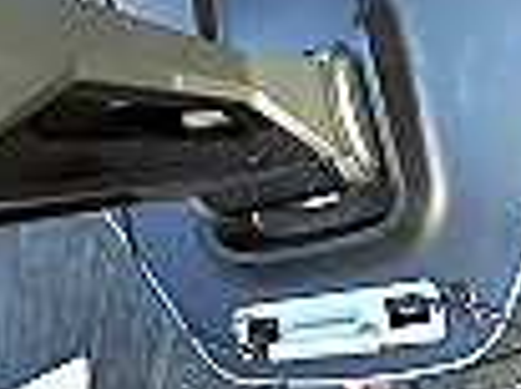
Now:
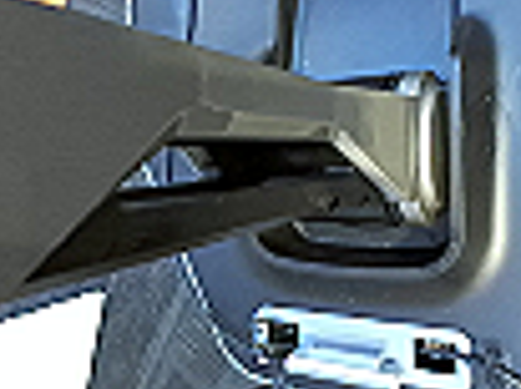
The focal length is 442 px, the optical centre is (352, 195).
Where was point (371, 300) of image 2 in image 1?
[339, 274]
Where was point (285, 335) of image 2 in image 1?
[265, 330]
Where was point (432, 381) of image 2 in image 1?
[409, 334]
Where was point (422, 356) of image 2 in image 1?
[394, 313]
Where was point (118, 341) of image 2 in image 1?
out of view
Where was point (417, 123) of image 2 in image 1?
[335, 87]
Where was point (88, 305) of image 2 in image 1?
[74, 374]
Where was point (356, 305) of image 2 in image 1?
[326, 283]
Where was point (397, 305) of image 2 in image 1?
[363, 272]
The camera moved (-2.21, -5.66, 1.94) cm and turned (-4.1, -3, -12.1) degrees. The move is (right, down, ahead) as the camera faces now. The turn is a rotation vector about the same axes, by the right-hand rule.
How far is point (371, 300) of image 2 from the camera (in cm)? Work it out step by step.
In image 1: (339, 274)
Lens distortion: small
With the camera's turn undone = (339, 274) rotated by (4.1, 3, 12.1) degrees = (349, 240)
Parallax in y = 240 - 300 = -60 px
Pixels from centre = 240 - 195 = 45 px
Depth = (focal length * move down - pixels from centre * move ahead) / parallax = (442 * (-5.66) - 45 * 1.94) / (-60) = (-2501.72 - 87.3) / (-60) = -2589.02 / (-60) = 43.2 cm
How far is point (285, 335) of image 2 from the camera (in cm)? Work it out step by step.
In image 1: (265, 330)
Lens distortion: small
With the camera's turn undone = (265, 330) rotated by (4.1, 3, 12.1) degrees = (268, 277)
Parallax in y = 277 - 335 = -58 px
Pixels from centre = 277 - 195 = 82 px
Depth = (focal length * move down - pixels from centre * move ahead) / parallax = (442 * (-5.66) - 82 * 1.94) / (-58) = (-2501.72 - 159.08) / (-58) = -2660.8 / (-58) = 45.9 cm
